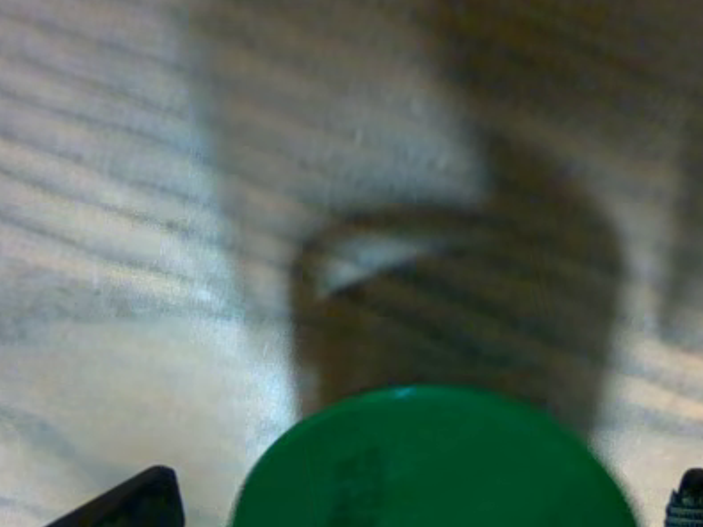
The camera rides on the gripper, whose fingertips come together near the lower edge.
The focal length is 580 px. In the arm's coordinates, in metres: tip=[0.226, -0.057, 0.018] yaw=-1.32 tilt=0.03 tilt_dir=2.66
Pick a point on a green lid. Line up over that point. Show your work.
Green lid: pixel (429, 506)
Spot straight below the gripper: (415, 488)
Offset right in the image ~ 0.002 m
Offset up in the image ~ -0.003 m
Image right, in the arm's axes = (cos(yaw), sin(yaw)) = (cos(-1.32), sin(-1.32)) = (0.248, -0.969)
Image up, in the arm's axes = (-sin(yaw), cos(yaw)) = (0.969, 0.248)
Move = offset right * image right + offset up * image up = 0.002 * (0.248, -0.969) + (-0.003) * (0.969, 0.248) = (-0.002, -0.003) m
New position = tip + move = (0.226, -0.057) + (-0.002, -0.003) = (0.224, -0.060) m
Length of the move = sqrt((-0.002)**2 + (-0.003)**2) = 0.004 m
Already lined up (within 0.02 m)? 0.004 < 0.02, so yes
